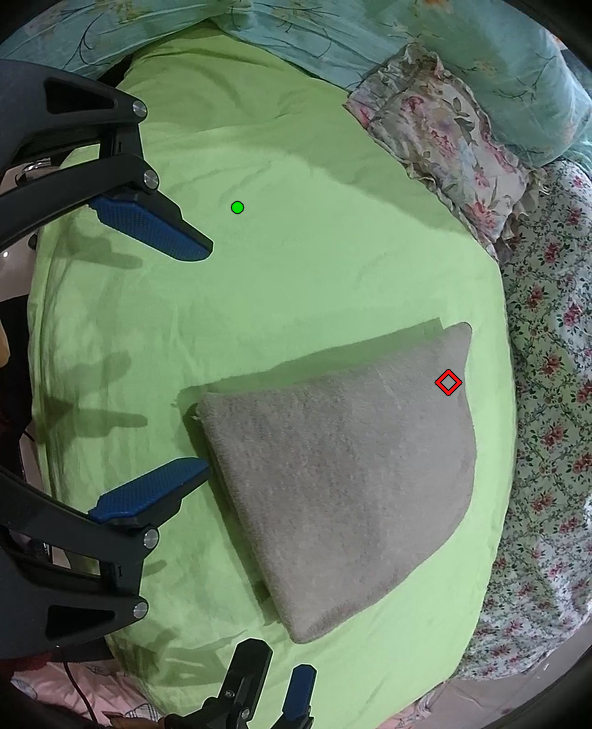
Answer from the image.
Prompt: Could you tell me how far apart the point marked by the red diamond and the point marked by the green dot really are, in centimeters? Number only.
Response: 24.3

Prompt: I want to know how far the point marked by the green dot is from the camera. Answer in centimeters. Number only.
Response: 20.2

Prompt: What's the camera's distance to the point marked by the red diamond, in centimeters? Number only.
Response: 23.3

